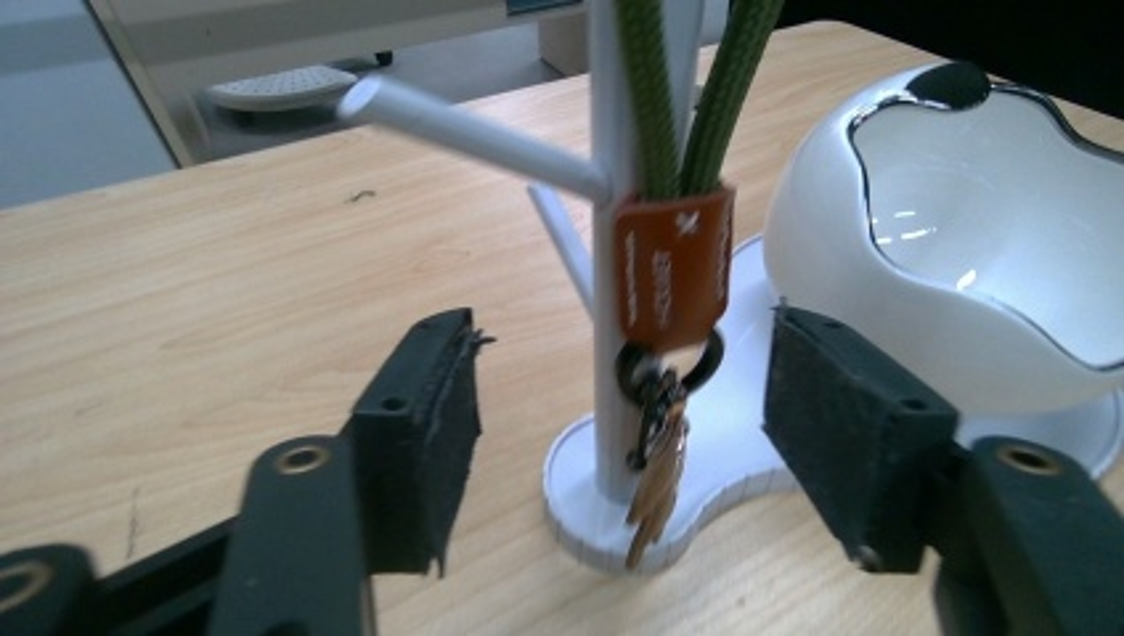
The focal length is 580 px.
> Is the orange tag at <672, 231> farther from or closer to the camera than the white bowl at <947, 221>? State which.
Closer
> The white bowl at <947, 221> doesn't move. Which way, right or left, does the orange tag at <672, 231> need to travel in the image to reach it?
Right
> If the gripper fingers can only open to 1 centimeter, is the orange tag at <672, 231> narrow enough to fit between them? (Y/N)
N
